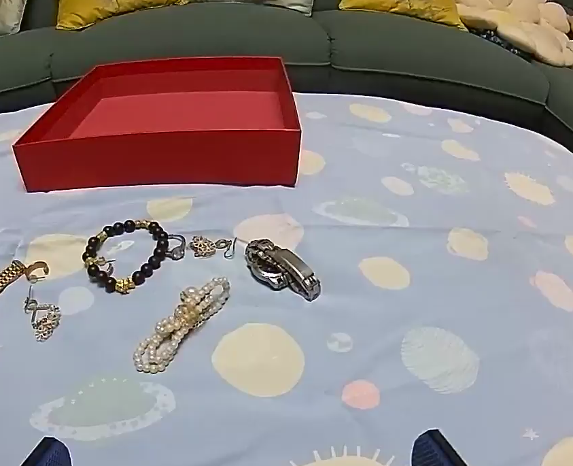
Question: Say which is more distant from the camera: the point at (309,430) or the point at (137,301).
Answer: The point at (137,301).

Question: Calculate the distance from the point at (278,41) to the point at (233,85). In inches, please.
Answer: 21.2 inches.

Question: what is distance of the point at (278,41) to the camera
In inches, please.
Answer: 38.0 inches.

Question: The point at (233,85): less than 50 inches from camera? True or false?
Answer: True.

Question: Can you tell how far the point at (423,445) is from the camera, in inches?
Answer: 3.9 inches.

